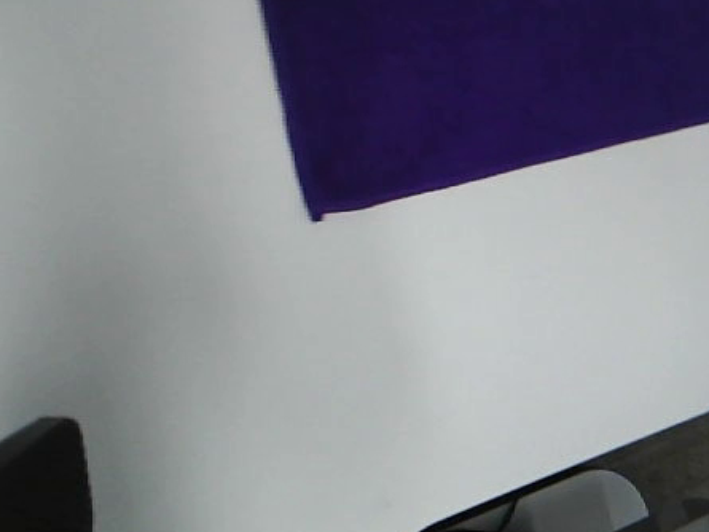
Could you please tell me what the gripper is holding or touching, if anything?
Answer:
The gripper does not appear to be holding or touching anything.
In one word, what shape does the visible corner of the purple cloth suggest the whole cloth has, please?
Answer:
Rectangular
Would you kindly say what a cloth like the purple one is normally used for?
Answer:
A cloth like that is normally used for wiping or drying things.
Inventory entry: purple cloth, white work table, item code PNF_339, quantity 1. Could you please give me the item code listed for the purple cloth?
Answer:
PNF_339
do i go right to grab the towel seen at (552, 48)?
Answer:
Yes
